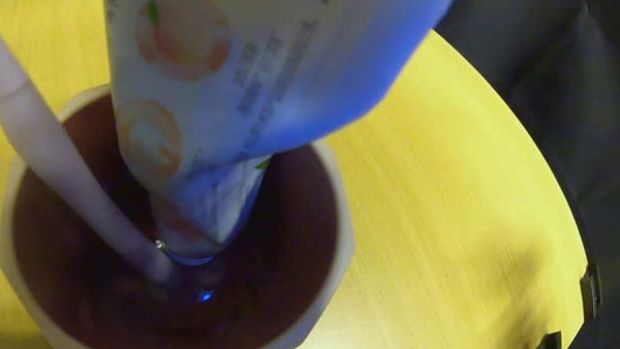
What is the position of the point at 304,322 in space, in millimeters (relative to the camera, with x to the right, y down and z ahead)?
(1, 46, 85)

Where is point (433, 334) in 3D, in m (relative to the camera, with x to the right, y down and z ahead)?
(0.108, 0.132, 0.220)

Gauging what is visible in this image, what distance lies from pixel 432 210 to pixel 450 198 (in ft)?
0.10

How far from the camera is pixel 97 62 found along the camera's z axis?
0.738 feet

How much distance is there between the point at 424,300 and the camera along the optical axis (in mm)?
229

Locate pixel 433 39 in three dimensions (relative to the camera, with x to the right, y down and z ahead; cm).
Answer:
(20.8, -22.6, 45.0)

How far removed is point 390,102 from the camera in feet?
1.05

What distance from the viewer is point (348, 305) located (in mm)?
205

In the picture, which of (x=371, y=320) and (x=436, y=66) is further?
(x=436, y=66)

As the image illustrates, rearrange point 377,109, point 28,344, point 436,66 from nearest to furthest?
point 28,344 < point 377,109 < point 436,66

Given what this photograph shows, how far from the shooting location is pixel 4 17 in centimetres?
21.4

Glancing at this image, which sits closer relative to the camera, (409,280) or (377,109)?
(409,280)

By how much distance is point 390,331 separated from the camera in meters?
0.21

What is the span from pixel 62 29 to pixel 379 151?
328 millimetres

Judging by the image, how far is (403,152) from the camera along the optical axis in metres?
0.29

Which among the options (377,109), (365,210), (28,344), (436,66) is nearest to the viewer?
(28,344)

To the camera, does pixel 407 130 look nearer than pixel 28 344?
No

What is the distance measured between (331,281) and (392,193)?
0.18m

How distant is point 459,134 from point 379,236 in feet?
0.61

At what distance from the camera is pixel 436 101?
1.167 ft

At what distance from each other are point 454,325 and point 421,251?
0.262 ft

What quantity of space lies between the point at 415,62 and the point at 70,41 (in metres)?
0.39

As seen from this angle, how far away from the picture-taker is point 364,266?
222 millimetres
